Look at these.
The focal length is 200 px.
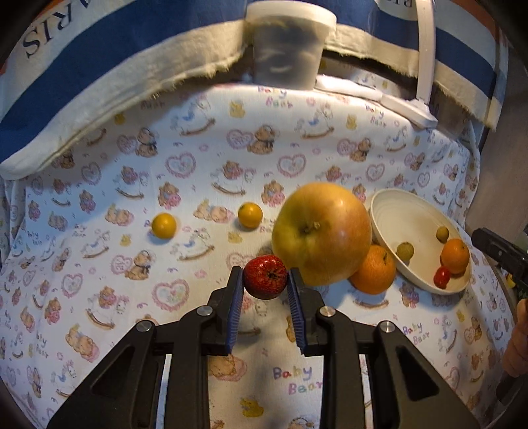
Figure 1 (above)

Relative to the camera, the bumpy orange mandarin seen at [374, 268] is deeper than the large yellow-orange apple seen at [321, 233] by 1.0 in.
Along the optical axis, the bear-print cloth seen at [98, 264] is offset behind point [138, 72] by 2.3 in.
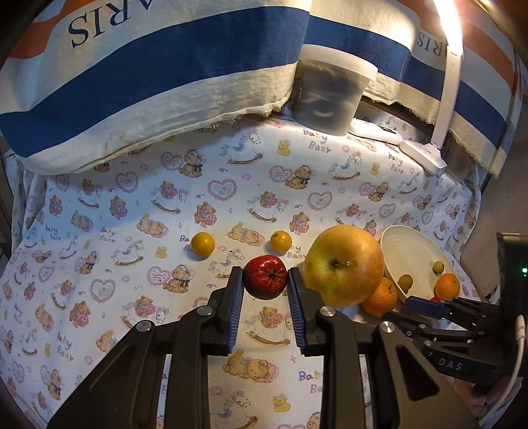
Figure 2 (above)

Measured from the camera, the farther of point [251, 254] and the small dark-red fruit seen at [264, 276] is point [251, 254].
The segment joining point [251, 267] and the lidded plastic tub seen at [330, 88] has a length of 8.3 in.
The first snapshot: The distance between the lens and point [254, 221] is 8.8 in.
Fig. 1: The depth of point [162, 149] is 7.7 in.
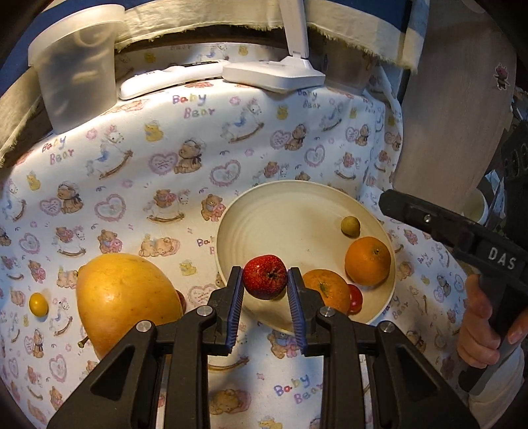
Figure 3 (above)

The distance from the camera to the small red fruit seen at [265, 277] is 4.2 in.
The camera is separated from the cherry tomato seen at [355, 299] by 6.3 in.
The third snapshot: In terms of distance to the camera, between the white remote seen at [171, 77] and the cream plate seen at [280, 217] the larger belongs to the cream plate.
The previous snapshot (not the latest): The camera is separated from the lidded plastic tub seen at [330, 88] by 7.4 in.
